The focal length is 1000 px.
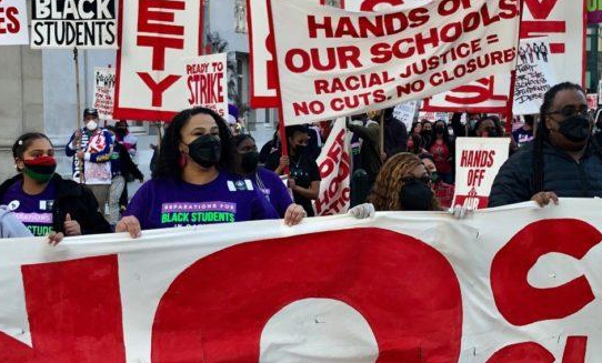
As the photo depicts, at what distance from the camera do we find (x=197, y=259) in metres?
4.46

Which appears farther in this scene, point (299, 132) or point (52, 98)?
point (52, 98)

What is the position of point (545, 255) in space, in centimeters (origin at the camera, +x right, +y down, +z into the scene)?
(112, 34, 452)

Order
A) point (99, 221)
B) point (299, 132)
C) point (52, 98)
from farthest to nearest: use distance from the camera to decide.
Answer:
point (52, 98)
point (299, 132)
point (99, 221)

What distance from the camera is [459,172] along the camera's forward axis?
395 inches

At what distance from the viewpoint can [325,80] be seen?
18.7 ft

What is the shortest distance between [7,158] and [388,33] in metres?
15.3

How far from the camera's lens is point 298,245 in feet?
14.7

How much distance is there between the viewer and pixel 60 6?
9.04m

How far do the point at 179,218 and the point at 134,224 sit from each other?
1.16 ft

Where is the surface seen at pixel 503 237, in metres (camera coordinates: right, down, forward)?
(0.93, 0.25, 4.52)

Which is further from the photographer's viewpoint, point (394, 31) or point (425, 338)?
point (394, 31)

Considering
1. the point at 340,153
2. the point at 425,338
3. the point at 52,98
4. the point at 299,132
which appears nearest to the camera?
the point at 425,338

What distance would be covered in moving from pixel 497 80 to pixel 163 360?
4.35 m

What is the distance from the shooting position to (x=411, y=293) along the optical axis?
4.46 metres

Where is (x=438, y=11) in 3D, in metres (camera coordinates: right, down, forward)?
(0.77, -0.95, 5.56)

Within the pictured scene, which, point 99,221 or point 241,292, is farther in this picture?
point 99,221

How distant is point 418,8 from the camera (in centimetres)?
556

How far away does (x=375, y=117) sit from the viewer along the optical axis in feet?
43.8

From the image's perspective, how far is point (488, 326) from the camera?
4.48 m

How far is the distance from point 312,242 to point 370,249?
260 millimetres

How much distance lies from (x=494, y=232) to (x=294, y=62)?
174 centimetres

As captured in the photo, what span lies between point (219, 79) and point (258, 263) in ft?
19.5
